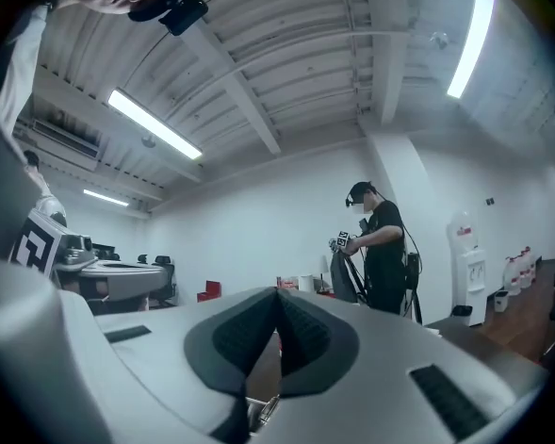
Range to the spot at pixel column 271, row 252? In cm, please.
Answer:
182
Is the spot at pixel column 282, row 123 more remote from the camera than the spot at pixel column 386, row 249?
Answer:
Yes
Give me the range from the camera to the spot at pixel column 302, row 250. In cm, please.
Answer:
169
